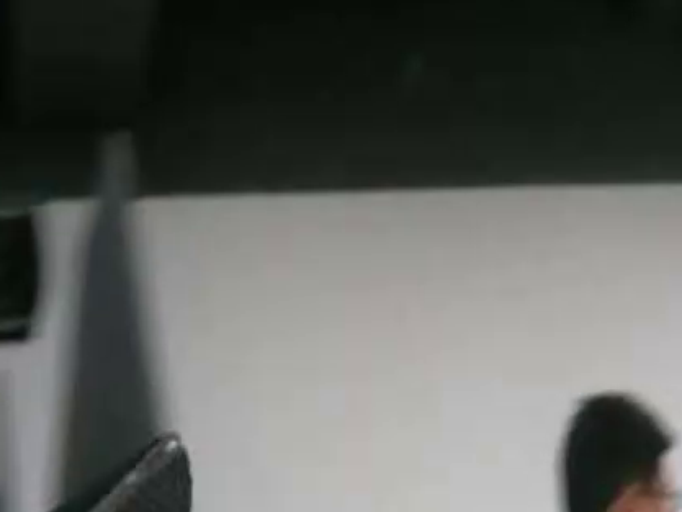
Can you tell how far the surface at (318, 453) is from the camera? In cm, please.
268.3 cm
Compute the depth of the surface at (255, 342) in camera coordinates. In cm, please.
275.9 cm
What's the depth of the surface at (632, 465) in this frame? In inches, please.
52.6 in
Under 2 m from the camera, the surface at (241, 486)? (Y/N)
N
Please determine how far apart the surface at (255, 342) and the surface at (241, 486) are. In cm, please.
36.6 cm
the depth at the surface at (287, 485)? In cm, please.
262.3 cm
